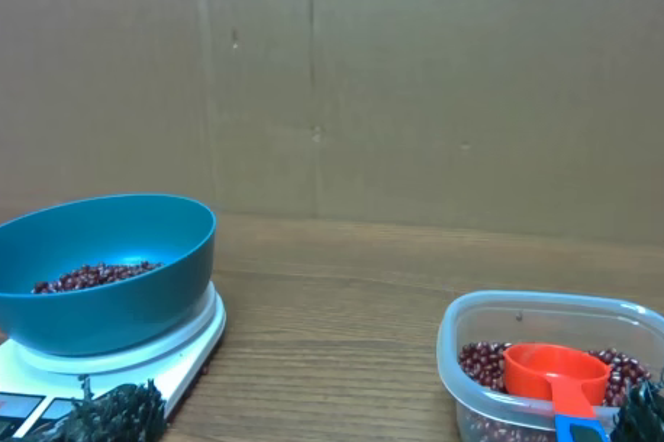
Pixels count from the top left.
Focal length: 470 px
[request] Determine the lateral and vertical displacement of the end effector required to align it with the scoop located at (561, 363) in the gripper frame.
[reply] right 4.5in, down 5.5in
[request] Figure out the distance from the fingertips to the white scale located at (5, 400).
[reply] approx. 13.4in
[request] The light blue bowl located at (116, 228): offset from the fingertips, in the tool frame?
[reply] left 9.8in, down 3.7in, forward 12.3in
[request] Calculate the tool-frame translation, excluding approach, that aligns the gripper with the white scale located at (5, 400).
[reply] left 10.1in, down 6.1in
